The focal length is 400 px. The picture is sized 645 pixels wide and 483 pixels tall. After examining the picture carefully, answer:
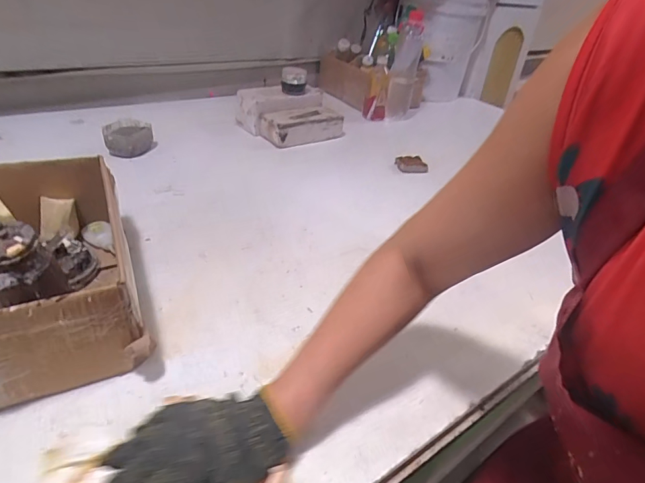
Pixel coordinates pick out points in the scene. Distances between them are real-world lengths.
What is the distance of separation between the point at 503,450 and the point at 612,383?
0.425 metres

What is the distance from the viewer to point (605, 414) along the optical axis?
0.223 meters

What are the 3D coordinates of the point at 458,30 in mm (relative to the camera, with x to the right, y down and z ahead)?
(470, -730, 1381)

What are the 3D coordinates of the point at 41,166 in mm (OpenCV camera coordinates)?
(-403, -108, 573)

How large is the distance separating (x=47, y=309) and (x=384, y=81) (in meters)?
1.101

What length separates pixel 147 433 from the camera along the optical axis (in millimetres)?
358

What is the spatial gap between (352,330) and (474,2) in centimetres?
143.4

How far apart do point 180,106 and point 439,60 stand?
87.7 cm

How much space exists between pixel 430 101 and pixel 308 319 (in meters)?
1.170

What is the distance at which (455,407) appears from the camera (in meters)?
0.450

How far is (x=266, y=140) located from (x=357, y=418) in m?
0.750

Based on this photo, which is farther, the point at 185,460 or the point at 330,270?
the point at 330,270

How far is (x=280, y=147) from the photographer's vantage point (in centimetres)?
97.8

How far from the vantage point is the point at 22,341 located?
36.5 centimetres

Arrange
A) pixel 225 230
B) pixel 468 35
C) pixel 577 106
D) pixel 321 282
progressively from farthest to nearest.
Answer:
pixel 468 35 > pixel 225 230 > pixel 321 282 > pixel 577 106

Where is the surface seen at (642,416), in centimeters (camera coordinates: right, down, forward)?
(15.9, 8.7, 19.9)

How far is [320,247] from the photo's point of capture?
2.230 ft

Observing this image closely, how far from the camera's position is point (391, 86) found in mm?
1216

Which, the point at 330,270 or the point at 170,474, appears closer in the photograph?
the point at 170,474

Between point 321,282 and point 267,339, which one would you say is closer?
point 267,339

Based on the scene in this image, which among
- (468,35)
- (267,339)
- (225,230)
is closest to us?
(267,339)

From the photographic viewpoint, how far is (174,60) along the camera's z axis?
1204mm

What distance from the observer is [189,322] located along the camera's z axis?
515 millimetres
